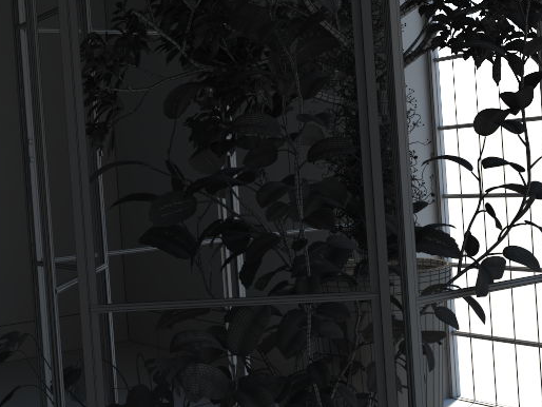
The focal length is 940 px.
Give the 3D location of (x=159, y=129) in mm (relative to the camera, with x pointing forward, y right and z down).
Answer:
(7853, -940, -629)

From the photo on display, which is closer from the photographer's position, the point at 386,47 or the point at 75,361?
the point at 386,47

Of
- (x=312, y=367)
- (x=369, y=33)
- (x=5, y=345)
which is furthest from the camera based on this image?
(x=5, y=345)

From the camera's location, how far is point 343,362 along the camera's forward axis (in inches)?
138

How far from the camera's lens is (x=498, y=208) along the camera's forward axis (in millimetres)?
5615

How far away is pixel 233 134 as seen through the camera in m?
3.18

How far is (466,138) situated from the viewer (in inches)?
227

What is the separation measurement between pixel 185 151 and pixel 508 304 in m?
3.01

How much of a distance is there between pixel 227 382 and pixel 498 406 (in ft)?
11.5

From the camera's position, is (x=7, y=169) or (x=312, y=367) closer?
(x=312, y=367)

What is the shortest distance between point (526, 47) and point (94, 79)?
1.34 metres

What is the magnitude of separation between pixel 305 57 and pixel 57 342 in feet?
4.34

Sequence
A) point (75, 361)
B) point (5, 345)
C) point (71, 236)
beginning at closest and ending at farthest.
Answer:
1. point (5, 345)
2. point (75, 361)
3. point (71, 236)

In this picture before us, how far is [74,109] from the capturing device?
2.48 m

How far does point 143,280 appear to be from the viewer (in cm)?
827

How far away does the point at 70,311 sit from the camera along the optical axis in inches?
323

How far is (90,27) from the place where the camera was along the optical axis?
3.68 m

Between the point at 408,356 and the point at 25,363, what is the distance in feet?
19.2

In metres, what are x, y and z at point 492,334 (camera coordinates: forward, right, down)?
(5.72, 1.30, 0.78)

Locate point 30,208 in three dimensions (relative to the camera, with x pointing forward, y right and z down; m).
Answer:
(4.34, -1.14, 0.02)

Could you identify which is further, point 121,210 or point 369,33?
point 121,210

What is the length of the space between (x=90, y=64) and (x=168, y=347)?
17.4 feet

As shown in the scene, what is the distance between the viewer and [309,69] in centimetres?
305
